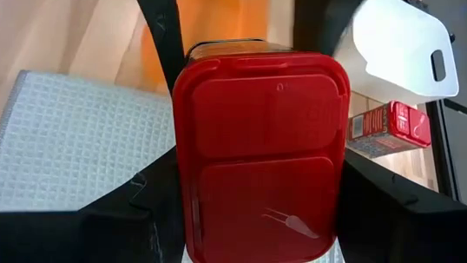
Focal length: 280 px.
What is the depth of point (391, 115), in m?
0.337
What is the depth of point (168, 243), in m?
0.070
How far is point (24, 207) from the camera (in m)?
0.232
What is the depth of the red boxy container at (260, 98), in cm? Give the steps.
Real size ~ 4.6 cm
Edges: (177, 152), (344, 152)
Size in the image = 344 - 177 = 167 px
Distance = focal length * real size / size in the image = 280 * 4.6 / 167 = 7.7 cm
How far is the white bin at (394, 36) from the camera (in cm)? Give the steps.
Real size ~ 15.9 cm
Edges: (380, 101), (426, 14)
Size in the image = sqrt((426 - 380)**2 + (101 - 14)**2) = 98 px
Distance = focal length * real size / size in the image = 280 * 15.9 / 98 = 45.4 cm
